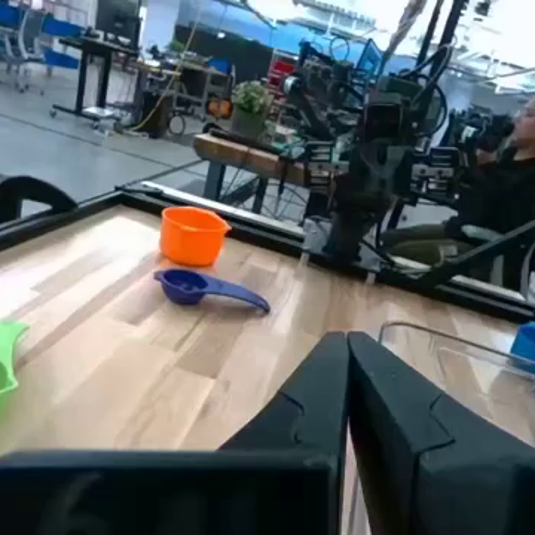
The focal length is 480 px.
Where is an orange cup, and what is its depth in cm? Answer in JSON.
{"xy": [195, 229], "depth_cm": 60.4}
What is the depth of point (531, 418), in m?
0.50
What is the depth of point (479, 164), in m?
1.98
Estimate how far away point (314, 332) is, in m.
0.55
